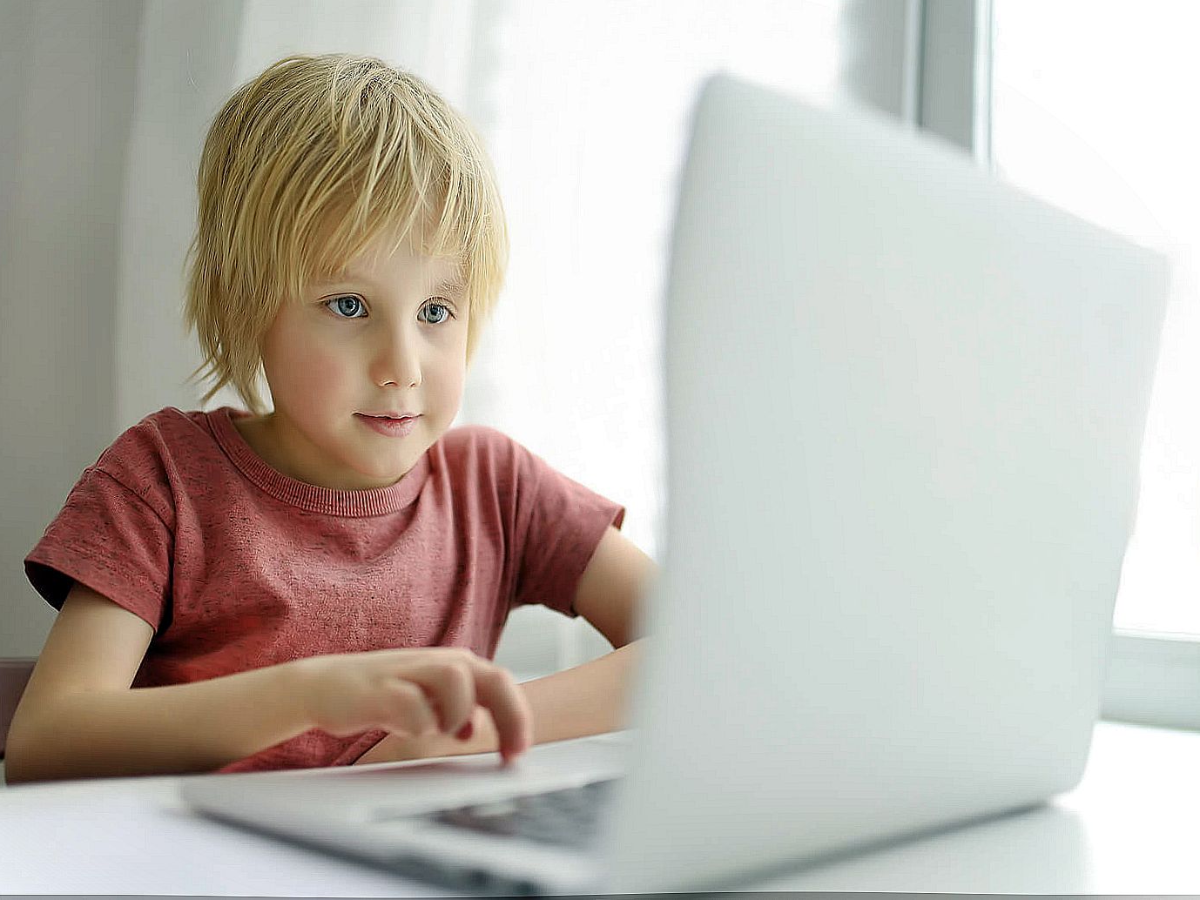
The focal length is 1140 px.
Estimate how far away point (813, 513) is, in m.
0.353
